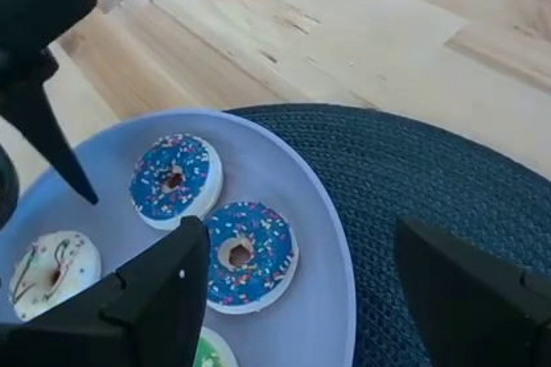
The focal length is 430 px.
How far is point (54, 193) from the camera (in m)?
0.236
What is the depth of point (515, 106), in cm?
19.4
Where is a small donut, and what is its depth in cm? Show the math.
Pixel: (253, 240)
Endpoints: (250, 202), (254, 310)
Apparent span = sqrt((254 - 250)^2 + (310 - 202)^2) = 108 px
Physical span ≈ 4.6 cm
Depth = focal length * physical span / apparent span = 430 * 4.6 / 108 = 18.3 cm
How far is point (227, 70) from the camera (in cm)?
26.6
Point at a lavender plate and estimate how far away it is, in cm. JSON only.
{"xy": [291, 341], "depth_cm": 16.2}
